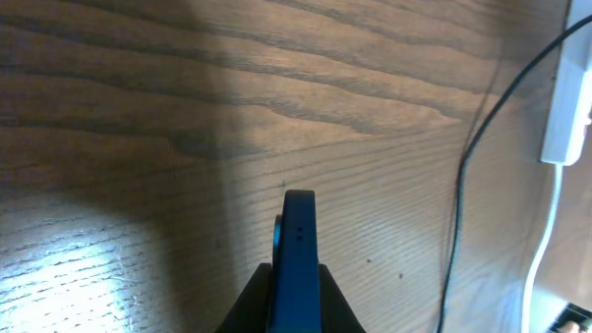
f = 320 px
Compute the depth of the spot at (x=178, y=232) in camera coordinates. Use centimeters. About 12.2 cm.
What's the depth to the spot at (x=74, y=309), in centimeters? About 10.5 cm.
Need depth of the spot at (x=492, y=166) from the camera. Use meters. About 0.292 m.
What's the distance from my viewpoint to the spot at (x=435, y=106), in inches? About 8.4 in.
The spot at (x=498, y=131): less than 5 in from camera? No.
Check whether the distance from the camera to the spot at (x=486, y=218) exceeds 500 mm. No.
